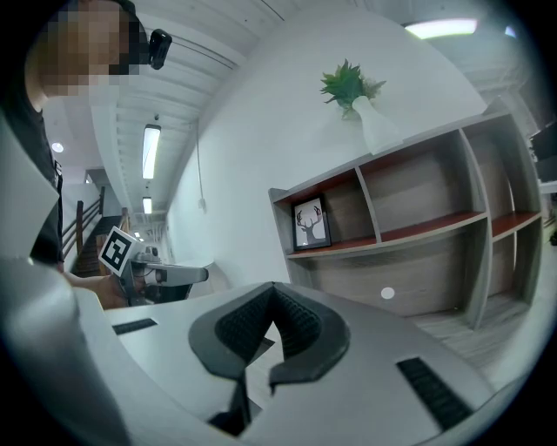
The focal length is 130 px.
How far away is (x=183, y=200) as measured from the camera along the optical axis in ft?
6.257

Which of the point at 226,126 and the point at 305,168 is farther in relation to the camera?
the point at 226,126

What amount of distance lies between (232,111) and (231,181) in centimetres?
62.8

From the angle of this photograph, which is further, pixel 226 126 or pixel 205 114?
pixel 205 114

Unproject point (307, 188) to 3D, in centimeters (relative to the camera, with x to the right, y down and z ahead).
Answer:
(10.0, -10.4, 42.3)

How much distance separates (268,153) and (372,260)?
2.266 ft

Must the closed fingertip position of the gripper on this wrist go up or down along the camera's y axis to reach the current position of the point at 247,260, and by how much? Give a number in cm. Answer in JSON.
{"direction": "down", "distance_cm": 21.9}

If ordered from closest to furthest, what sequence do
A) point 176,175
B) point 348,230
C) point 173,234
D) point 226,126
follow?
point 348,230, point 226,126, point 176,175, point 173,234

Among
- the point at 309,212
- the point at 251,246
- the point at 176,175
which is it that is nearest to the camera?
the point at 309,212

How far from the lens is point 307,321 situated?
64mm

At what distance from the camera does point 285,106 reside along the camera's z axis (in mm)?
573

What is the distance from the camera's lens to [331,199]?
0.471 metres

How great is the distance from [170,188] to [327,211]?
390.3cm

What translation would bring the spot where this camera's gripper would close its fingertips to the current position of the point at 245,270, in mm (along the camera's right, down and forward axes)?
(-217, 305, 778)

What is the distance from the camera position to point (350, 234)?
0.435 m

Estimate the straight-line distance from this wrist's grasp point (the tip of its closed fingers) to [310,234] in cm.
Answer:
40.1

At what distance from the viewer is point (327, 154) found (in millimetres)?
476

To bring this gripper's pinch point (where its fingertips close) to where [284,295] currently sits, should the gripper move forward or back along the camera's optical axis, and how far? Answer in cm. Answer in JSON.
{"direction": "back", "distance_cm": 1.9}

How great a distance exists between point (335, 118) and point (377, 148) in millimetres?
266

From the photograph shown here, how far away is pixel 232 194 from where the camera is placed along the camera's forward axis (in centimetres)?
91.4

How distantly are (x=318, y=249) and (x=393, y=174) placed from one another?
357mm

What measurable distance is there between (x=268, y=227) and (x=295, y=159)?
0.374 meters

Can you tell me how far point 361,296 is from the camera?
0.416 metres

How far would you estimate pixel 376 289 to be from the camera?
38.2 centimetres

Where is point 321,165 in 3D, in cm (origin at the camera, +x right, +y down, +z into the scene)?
(17.9, -21.9, 49.7)

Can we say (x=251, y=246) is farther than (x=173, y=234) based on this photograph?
No

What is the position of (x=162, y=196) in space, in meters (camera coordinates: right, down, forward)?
(-3.313, -0.677, 3.043)
